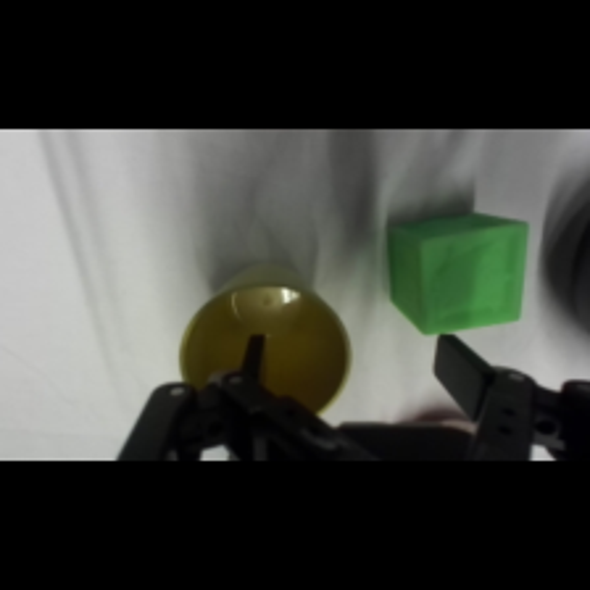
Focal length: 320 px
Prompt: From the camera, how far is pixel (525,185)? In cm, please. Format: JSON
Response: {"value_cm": 20.3}

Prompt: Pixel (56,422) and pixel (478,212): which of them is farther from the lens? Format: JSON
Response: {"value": "pixel (56,422)"}

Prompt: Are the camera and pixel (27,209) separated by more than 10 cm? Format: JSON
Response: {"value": true}

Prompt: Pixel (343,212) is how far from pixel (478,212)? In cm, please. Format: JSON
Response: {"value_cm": 8.8}

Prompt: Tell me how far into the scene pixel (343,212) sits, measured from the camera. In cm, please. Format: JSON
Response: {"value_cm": 20.3}

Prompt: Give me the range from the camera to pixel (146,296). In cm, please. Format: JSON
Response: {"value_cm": 21.5}

